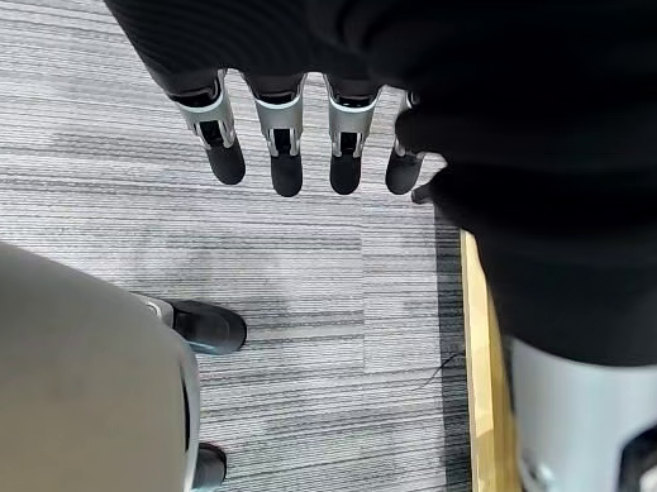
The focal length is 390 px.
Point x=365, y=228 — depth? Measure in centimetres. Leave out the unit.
61
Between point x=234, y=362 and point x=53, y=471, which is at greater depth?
point x=234, y=362
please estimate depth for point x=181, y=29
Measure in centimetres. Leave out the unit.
8
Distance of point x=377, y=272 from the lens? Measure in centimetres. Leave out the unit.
61
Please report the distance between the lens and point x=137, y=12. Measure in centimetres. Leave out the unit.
7
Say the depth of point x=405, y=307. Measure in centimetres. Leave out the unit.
62
